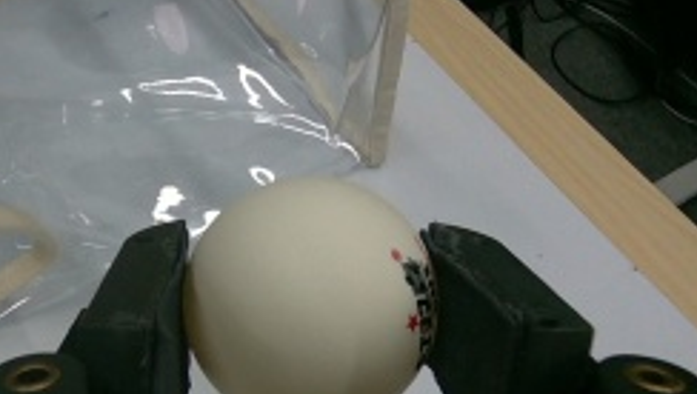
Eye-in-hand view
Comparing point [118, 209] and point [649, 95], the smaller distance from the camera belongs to point [118, 209].
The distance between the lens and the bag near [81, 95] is 32.3 cm.
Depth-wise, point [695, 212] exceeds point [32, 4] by 106.9 cm.
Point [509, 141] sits 40.6 cm from the camera.
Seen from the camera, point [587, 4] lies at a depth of 178.3 cm.
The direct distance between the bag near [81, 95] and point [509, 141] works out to 25.7 cm.
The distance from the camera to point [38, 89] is 31.7 cm.
